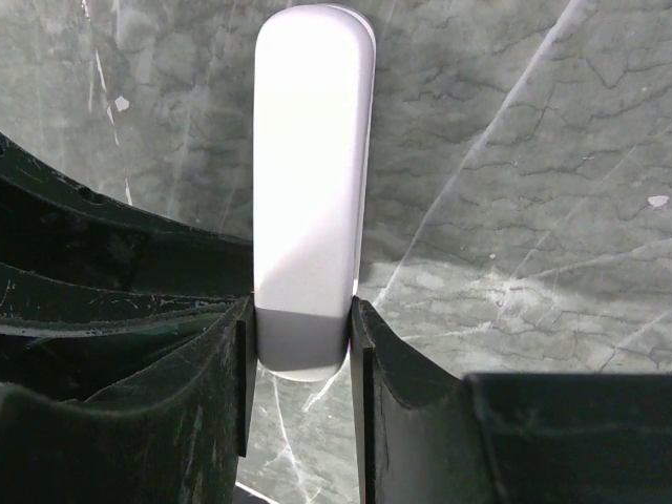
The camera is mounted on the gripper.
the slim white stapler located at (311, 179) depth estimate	11.6 centimeters.
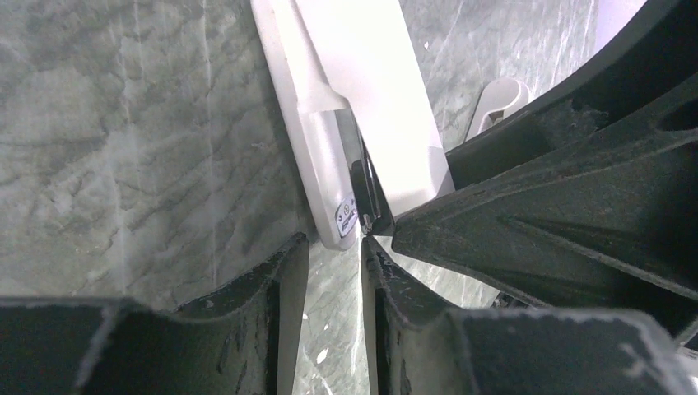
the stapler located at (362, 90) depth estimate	10.4 centimeters.
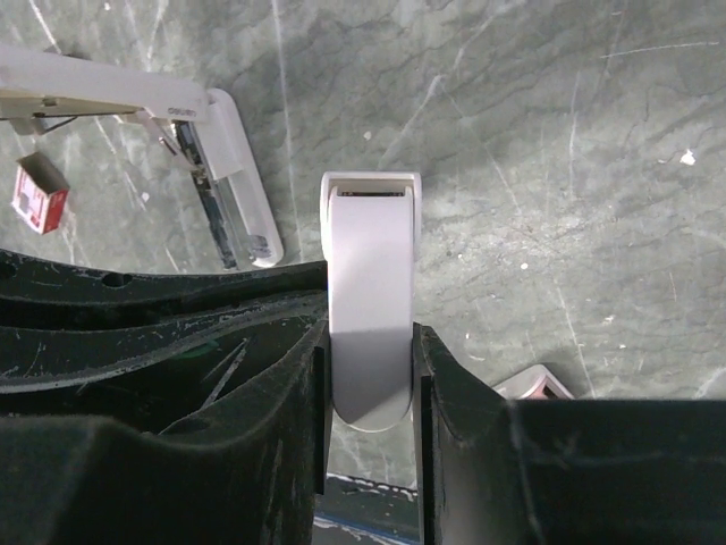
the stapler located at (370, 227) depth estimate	12.7 centimeters.
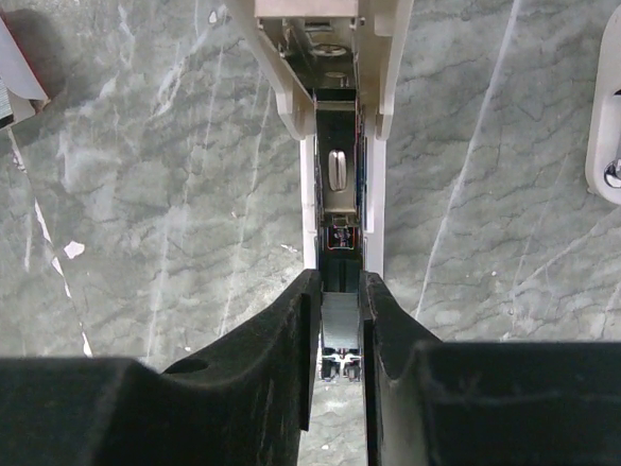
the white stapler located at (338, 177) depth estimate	13.4 centimeters.
